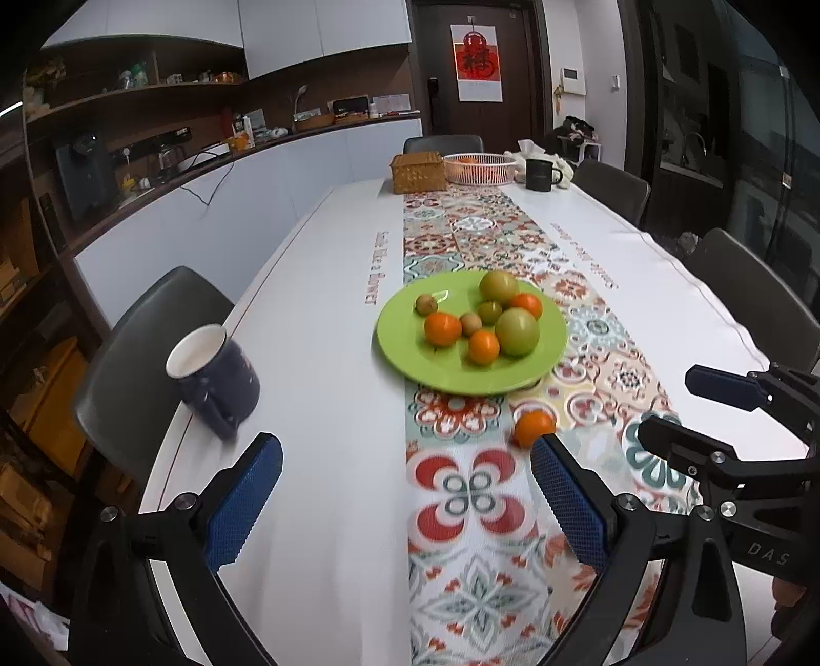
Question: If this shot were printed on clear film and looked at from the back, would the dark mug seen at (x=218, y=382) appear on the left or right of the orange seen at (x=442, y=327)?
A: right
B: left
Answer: A

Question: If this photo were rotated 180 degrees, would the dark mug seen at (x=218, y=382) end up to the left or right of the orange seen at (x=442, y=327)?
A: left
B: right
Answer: B

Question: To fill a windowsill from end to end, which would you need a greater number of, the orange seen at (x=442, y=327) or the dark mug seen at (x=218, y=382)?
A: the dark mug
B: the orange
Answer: B

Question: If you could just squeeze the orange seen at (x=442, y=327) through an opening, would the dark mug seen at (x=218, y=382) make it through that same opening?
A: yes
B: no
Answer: B

